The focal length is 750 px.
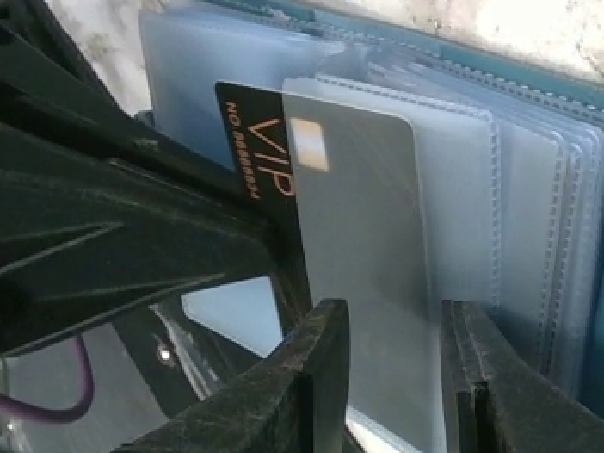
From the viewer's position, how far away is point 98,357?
1.451 ft

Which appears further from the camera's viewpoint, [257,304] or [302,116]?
[257,304]

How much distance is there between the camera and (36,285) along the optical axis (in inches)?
7.76

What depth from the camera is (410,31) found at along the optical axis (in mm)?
154

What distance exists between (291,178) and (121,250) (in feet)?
0.155

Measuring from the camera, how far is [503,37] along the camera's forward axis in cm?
13.6

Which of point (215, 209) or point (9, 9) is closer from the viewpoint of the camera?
point (215, 209)

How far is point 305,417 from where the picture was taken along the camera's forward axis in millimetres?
97

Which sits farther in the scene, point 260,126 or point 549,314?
point 260,126

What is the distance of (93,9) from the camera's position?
32.6 centimetres

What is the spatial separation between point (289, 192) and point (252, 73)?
0.031m

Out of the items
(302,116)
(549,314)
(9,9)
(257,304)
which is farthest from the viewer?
(9,9)

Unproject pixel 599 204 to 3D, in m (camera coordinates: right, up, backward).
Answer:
(0.048, 0.004, -0.114)

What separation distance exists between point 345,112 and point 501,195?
0.118 ft

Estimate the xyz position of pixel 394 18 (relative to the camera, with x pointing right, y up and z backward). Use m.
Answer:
(0.020, 0.046, -0.162)

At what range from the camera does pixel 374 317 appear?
0.168 m

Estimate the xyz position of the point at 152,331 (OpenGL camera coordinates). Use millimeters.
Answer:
(-64, -46, -343)

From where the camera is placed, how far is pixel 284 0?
0.192m

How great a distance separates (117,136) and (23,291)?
0.163ft

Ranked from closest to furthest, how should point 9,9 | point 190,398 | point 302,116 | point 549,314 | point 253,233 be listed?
point 549,314, point 302,116, point 253,233, point 190,398, point 9,9

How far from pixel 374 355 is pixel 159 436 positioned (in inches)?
3.72

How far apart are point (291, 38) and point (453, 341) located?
8.0 cm

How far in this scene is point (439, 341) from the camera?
157mm
